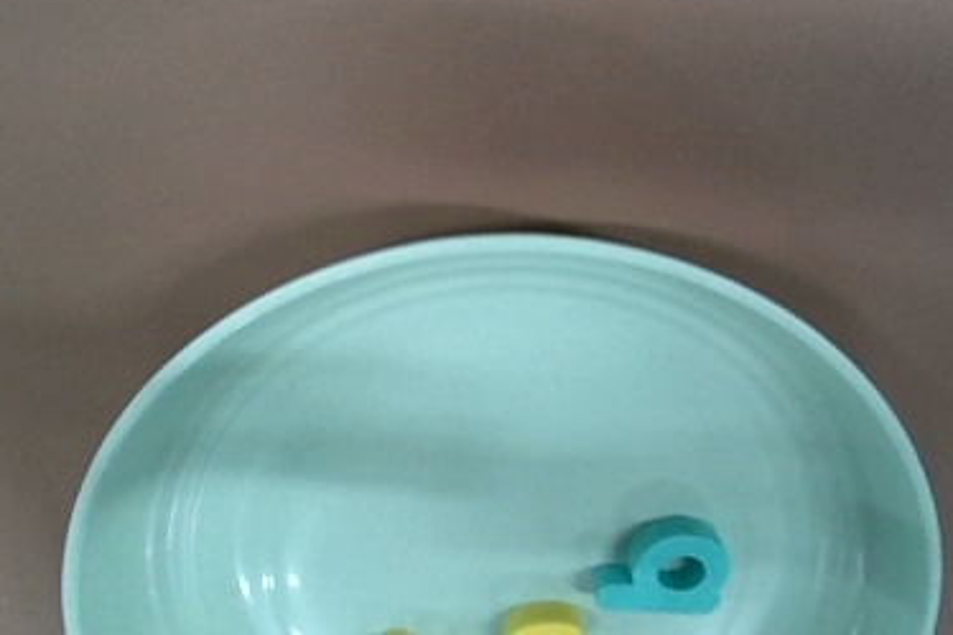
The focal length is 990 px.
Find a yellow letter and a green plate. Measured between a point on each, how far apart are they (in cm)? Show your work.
Yellow letter: pixel (541, 628), depth ≈ 24.3 cm
Green plate: pixel (434, 429), depth ≈ 22.6 cm
Gap across the image ≈ 5.7 cm
Depth gap = 24.3 − 22.6 = 1.7 cm
Straight-line distance = √(gap across the image² + depth gap²) = √(5.7² + 1.7²) = 5.9 cm
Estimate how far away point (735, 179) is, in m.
0.21
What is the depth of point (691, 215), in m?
0.21
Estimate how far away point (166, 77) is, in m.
0.20
